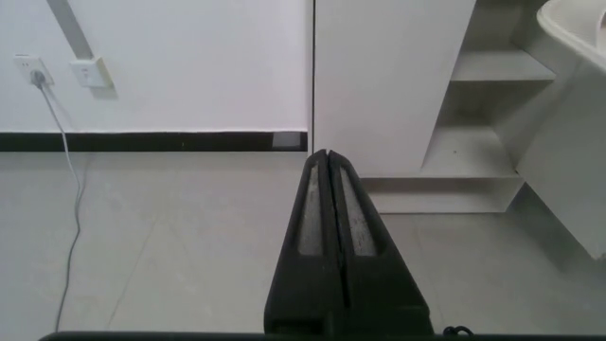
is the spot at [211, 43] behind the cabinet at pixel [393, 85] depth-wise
yes
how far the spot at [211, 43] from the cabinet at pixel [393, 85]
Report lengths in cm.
48.0cm
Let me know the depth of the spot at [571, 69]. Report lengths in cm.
55.4cm
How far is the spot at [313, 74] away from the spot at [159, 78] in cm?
50.4cm
